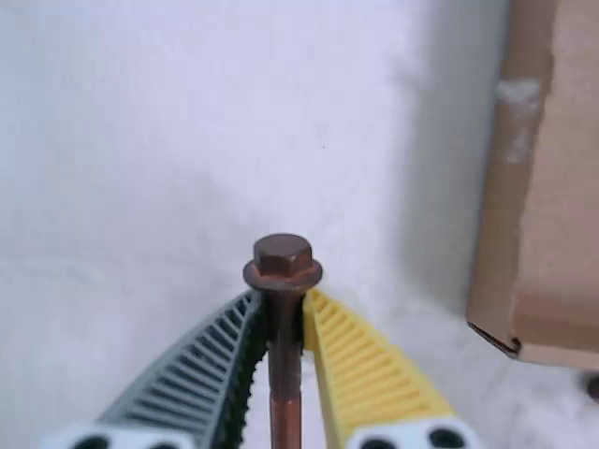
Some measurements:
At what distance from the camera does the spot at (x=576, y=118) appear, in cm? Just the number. 17.1
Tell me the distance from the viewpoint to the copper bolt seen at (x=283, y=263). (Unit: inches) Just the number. 4.3
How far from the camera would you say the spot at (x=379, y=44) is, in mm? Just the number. 174
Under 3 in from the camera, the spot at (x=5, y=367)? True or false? false
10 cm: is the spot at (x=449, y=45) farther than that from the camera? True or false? true
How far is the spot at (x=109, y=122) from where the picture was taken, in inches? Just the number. 6.8
